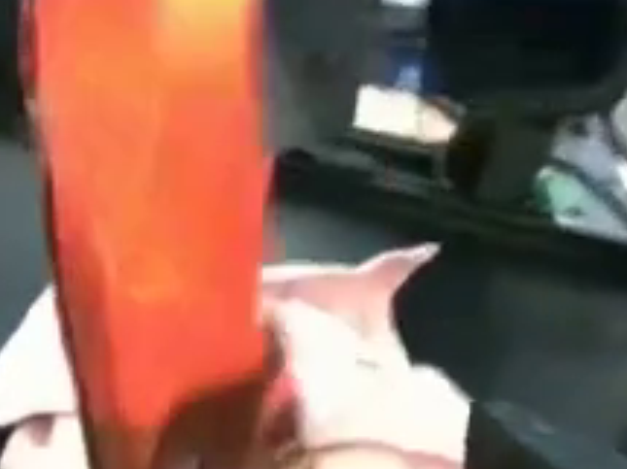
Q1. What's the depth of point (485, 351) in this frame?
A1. The estimated depth of point (485, 351) from the camera is 46.3 cm.

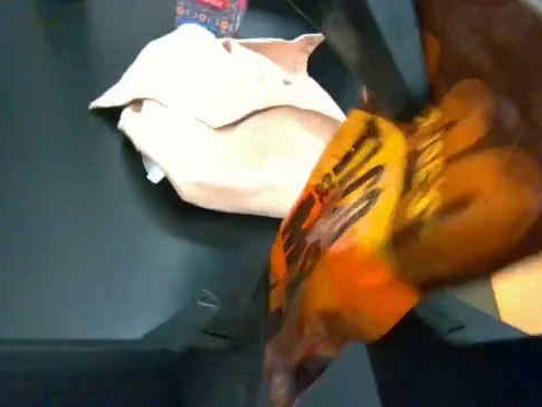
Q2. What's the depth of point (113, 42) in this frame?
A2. The estimated depth of point (113, 42) from the camera is 35.2 cm.

